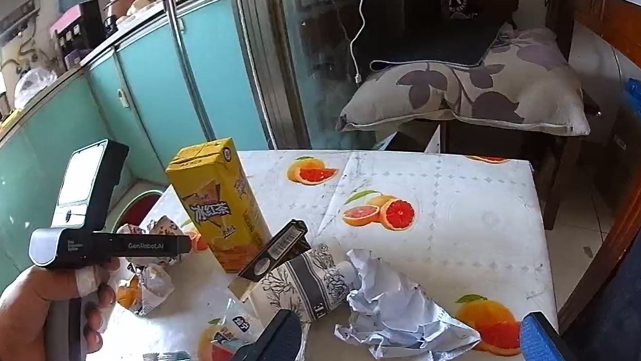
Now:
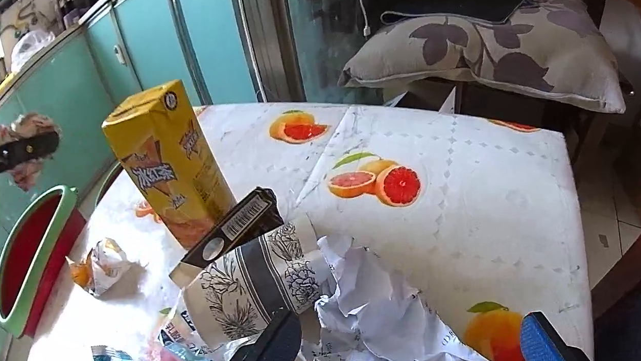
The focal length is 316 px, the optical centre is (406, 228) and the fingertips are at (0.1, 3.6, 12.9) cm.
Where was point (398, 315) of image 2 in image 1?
[405, 302]
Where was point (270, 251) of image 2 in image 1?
[312, 263]
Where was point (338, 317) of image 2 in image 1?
[364, 304]
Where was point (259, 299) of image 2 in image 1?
[306, 296]
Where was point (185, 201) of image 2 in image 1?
[235, 231]
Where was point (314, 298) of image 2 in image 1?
[345, 294]
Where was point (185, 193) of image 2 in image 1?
[236, 225]
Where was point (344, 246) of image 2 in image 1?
[365, 256]
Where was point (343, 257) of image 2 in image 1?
[366, 262]
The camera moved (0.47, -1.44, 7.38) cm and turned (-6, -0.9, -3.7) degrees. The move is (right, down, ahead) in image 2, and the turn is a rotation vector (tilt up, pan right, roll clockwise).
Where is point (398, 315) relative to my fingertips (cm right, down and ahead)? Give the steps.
Match in image 1: (405, 302)
Lens distortion: small
With the camera's turn undone = (405, 302) rotated by (6, 0.9, 3.7) degrees = (406, 268)
Disparity in y = 268 - 315 = -47 px
Pixels from centre = 268 - 228 = 40 px
Depth = (focal length * move down - pixels from centre * move ahead) / disparity = (316 * (-1.44) - 40 * 7.38) / (-47) = (-455.04 - 295.2) / (-47) = -750.24 / (-47) = 16.0 cm
Right of the camera = (x - centre x) * depth / focal length = (398 - 406) * 16.0 / 316 = -0.4 cm
Down from the camera = (y - centre y) * depth / focal length = (315 - 228) * 16.0 / 316 = 4.4 cm
Offset = (right, down, depth) - fingertips = (-0.4, 4.4, 16.0) - (0.1, 3.6, 12.9) = (-0.5, 0.8, 3.1) cm
Between the fingers? no
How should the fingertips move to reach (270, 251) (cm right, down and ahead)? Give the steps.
Match in image 1: (312, 263)
Lens distortion: too large to triangulate
Estimated depth ~ 15.7 cm
Right of the camera ~ -7.2 cm
Down from the camera ~ 1.3 cm
Offset = (right, down, depth) - fingertips = (-7.2, 1.3, 15.7) - (0.1, 3.6, 12.9) = (-7.3, -2.3, 2.8) cm
Between the fingers? no
